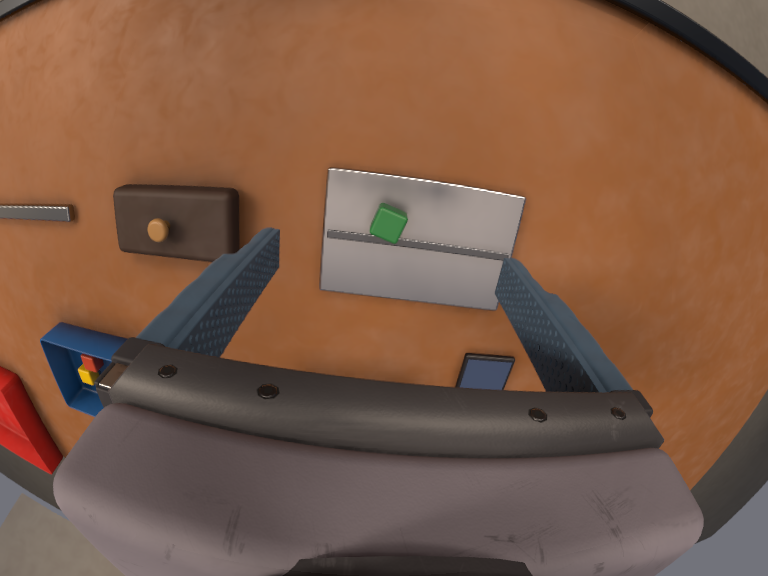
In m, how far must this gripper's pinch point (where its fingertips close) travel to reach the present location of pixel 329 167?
0.139

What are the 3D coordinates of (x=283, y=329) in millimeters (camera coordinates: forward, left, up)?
(379, 107, -44)

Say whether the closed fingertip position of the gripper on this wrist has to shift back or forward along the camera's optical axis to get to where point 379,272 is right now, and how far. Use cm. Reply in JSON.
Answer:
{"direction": "forward", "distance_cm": 13.5}

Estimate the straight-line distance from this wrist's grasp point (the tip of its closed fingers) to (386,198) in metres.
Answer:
0.121

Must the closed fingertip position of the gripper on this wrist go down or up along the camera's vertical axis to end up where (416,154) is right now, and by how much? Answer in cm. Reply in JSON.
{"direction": "up", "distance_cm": 9.9}

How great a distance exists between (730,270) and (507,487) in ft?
1.748

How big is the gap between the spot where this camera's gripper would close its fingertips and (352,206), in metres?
0.125

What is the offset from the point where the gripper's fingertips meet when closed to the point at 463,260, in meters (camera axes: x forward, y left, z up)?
(0.128, -0.070, 0.011)

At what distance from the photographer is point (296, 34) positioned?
25.2 centimetres

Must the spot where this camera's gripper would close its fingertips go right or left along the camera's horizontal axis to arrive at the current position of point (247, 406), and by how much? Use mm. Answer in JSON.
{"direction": "left", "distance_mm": 31}

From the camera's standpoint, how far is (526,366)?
39.9 centimetres

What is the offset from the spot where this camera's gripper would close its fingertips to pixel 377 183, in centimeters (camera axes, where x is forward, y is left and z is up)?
(9.8, 1.0, 7.4)

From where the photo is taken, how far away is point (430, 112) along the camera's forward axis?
0.283 metres

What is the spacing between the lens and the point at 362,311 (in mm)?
368

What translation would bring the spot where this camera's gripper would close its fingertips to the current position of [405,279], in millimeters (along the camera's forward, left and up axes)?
(138, -16, -7)

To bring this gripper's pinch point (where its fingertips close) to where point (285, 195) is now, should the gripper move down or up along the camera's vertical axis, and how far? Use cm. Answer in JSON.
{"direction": "up", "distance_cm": 6.9}

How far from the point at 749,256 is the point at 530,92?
15.98 inches

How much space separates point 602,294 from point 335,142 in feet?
1.044

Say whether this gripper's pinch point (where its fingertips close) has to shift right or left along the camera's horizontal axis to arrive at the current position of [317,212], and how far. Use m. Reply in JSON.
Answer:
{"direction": "left", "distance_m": 0.064}

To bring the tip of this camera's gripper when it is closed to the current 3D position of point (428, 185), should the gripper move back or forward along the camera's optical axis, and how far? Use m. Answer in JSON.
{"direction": "forward", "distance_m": 0.098}
